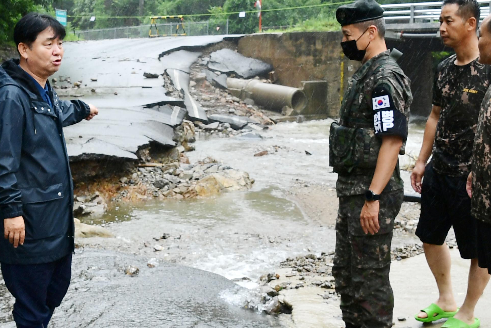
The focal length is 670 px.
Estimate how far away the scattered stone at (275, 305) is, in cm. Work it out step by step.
Edges: (263, 306), (291, 306)
Real span ≈ 19.2 cm
Span in pixels = 291 − 263 = 28 px
Distance from the camera = focal length × real span ÷ span in pixels = 670 × 19.2 ÷ 28 = 459.4 cm
